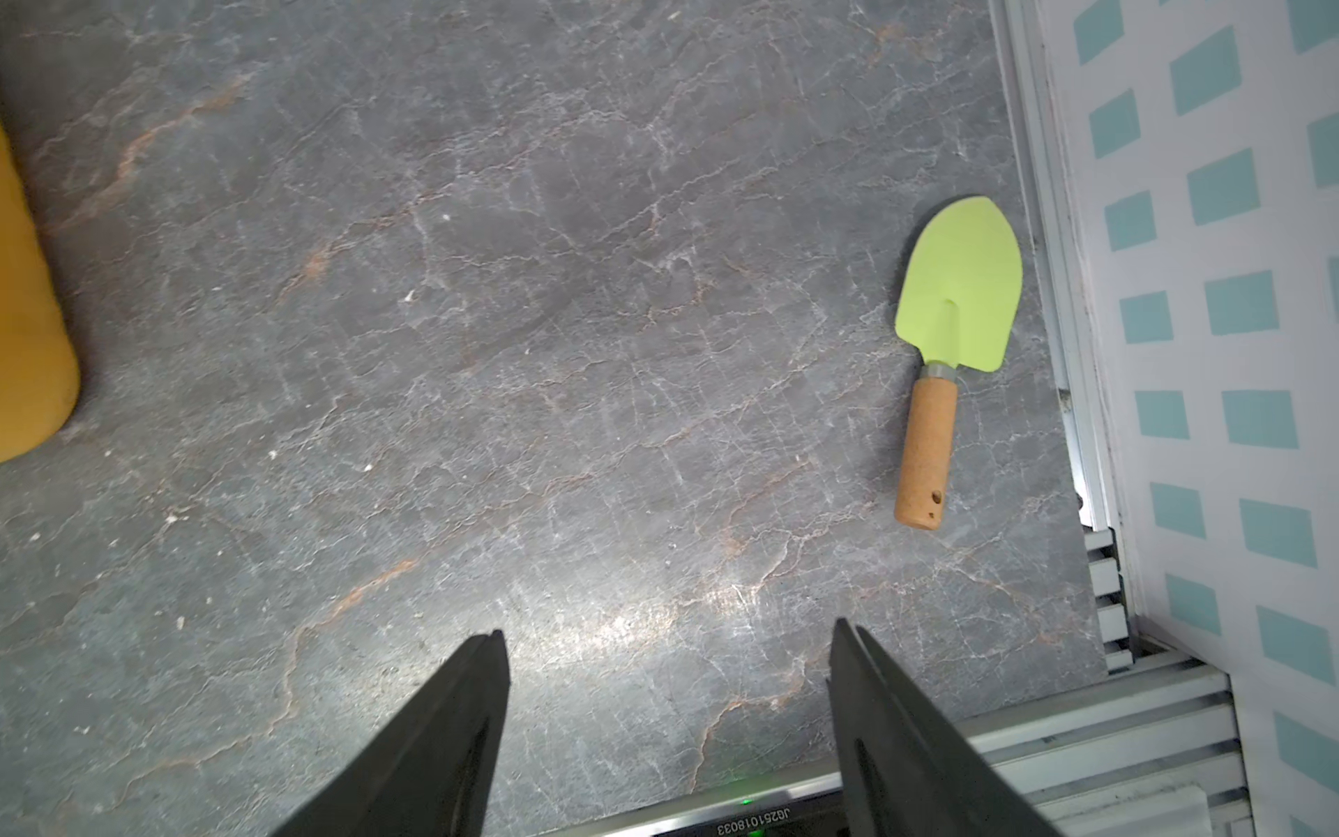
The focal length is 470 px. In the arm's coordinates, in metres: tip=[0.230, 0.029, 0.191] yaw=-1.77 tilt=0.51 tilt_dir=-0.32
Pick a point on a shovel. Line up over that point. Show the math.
Shovel: pixel (964, 271)
Where the gripper would land: (641, 513)
Gap right in the picture ≈ 0.194 m
Gap up in the picture ≈ 0.137 m
Picture right, in the arm's axes = (cos(yaw), sin(yaw)) = (cos(-1.77), sin(-1.77)) = (-0.198, -0.980)
Picture up, in the arm's axes = (-sin(yaw), cos(yaw)) = (0.980, -0.198)
Move = gap right × picture right + gap up × picture up = 0.194 × (-0.198, -0.980) + 0.137 × (0.980, -0.198) = (0.096, -0.217) m
Target = tip + move = (0.230, 0.029) + (0.096, -0.217) = (0.326, -0.188) m
Length of the move = √(0.096² + (-0.217)²) = 0.237 m
Lined up before moving (within 0.02 m)? 0.237 ≥ 0.02, so no
